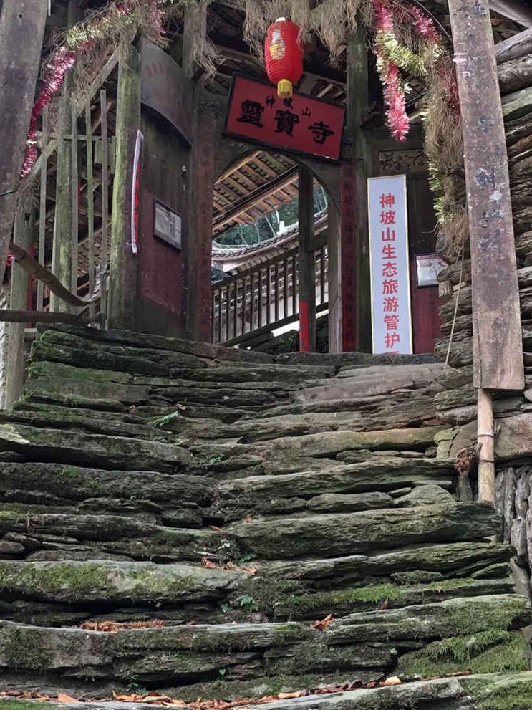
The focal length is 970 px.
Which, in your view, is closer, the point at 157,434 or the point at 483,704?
the point at 483,704

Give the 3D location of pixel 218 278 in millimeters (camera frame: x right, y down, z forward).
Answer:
(-824, -1334, 16971)

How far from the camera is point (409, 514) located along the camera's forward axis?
4449 mm

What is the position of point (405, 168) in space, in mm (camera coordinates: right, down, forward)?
(1405, -1873, 9811)

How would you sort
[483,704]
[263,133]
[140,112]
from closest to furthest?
[483,704], [140,112], [263,133]

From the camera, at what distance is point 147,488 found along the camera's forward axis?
4858 millimetres

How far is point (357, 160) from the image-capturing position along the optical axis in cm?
975

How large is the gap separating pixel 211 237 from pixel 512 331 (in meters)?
4.69

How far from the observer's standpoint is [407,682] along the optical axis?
3539mm

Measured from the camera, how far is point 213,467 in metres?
5.33

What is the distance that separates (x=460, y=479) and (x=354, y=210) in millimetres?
5360

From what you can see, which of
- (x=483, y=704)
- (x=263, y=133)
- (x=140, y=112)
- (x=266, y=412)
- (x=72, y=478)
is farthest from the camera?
(x=263, y=133)

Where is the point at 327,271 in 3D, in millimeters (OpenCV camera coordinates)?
(694, -944, 10984)

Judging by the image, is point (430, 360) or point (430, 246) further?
point (430, 246)

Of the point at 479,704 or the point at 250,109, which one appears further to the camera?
the point at 250,109

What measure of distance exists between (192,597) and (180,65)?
6.22m

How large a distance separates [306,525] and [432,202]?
632 centimetres

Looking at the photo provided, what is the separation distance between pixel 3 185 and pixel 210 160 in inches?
186

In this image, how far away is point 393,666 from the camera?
146 inches

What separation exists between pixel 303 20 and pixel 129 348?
97.3 inches

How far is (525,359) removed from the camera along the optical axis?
4733 mm

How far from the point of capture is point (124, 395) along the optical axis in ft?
19.2

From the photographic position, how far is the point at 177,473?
5230 millimetres
